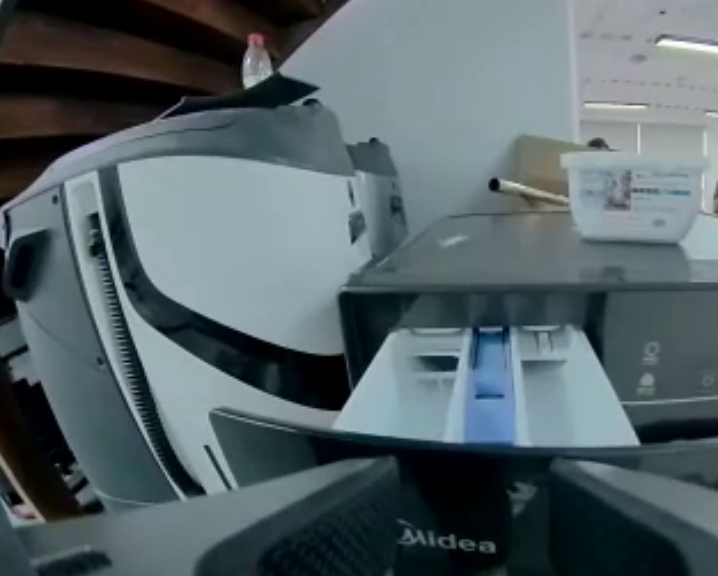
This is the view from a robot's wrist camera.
- ok so pixel 198,439 and pixel 602,74, which one is further away from the camera in this shot
- pixel 602,74
- Say the depth of pixel 193,212.
- 46.1 cm
- Taking pixel 531,519 as the closer one, how much farther is pixel 533,154?
- 122.2 cm
- If I'm looking through this camera, how far away is pixel 377,292?
- 26.7 cm
- Could you tell me how far apart pixel 533,154 and pixel 377,292 really are?
- 139.9 cm
- Could you work out the distance between pixel 193,212 and pixel 531,519?
- 49.1 cm
- depth from camera for pixel 673,382
- 17.8 cm
